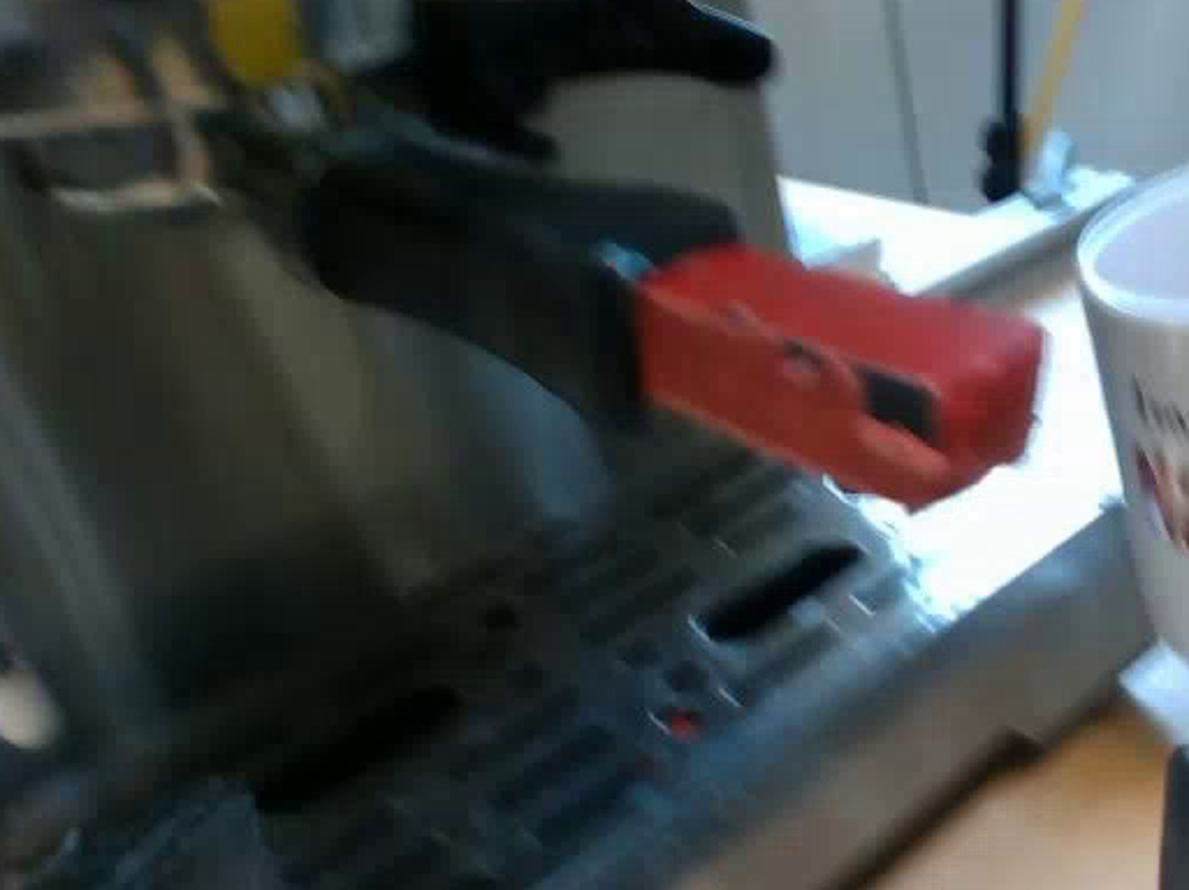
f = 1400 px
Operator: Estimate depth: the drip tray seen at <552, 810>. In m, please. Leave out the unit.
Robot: 0.31
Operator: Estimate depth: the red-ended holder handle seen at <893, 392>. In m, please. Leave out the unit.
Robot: 0.15
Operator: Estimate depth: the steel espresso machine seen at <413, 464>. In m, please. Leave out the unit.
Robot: 0.38
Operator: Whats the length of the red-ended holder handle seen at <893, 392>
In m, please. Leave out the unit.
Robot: 0.05
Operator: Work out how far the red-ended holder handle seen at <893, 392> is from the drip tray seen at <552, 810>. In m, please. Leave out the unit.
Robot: 0.18
